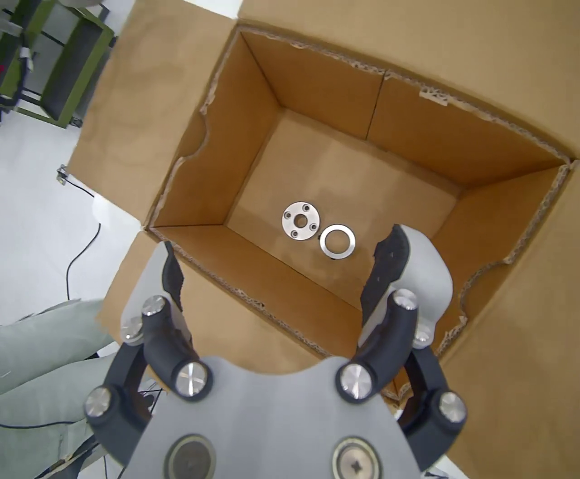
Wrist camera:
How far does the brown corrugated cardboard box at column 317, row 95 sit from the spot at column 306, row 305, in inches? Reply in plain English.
Close to 9.6 inches.
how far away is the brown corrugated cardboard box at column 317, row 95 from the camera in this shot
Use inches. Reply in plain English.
Somewhere near 9.7 inches.
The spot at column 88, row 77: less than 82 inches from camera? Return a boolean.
True
